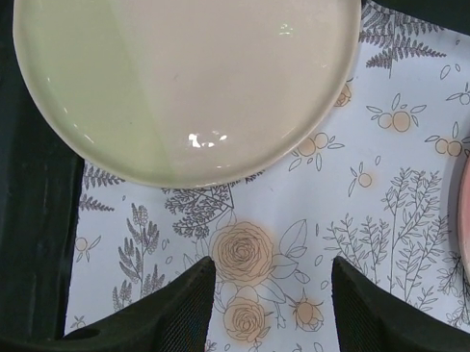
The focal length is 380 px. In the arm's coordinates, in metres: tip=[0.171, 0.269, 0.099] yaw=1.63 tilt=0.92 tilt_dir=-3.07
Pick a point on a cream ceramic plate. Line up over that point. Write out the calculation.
Cream ceramic plate: pixel (173, 83)
Where the gripper would land: (277, 254)
Offset right in the image ≈ -0.066 m
Offset up in the image ≈ 0.108 m
Image right, in the arm's axes = (cos(yaw), sin(yaw)) = (cos(1.63), sin(1.63)) = (-0.059, 0.998)
Image up, in the arm's axes = (-sin(yaw), cos(yaw)) = (-0.998, -0.059)
Move = offset right · image right + offset up · image up = -0.066 · (-0.059, 0.998) + 0.108 · (-0.998, -0.059) = (-0.104, -0.072) m
Goal = tip + move = (0.171, 0.269) + (-0.104, -0.072) = (0.067, 0.197) m
Length of the move = √((-0.104)² + (-0.072)²) = 0.126 m
Lined up before moving (within 0.02 m)? 0.126 ≥ 0.02, so no
